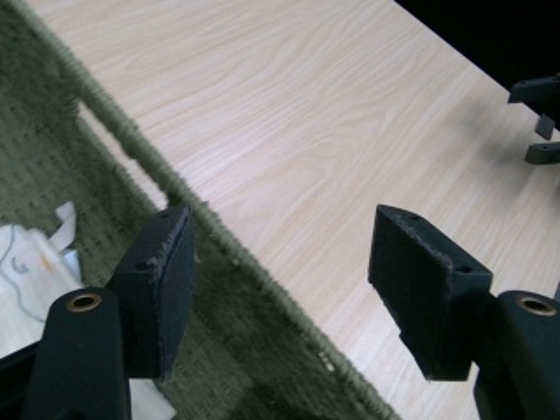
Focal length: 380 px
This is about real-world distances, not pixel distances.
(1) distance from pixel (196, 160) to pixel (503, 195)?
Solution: 32.4cm or so.
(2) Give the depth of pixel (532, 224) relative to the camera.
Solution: That's 41.0cm.
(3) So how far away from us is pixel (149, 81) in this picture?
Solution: About 33.2cm from the camera.
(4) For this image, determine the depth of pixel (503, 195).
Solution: Close to 41.9cm.
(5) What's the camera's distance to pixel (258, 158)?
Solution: Close to 33.3cm.
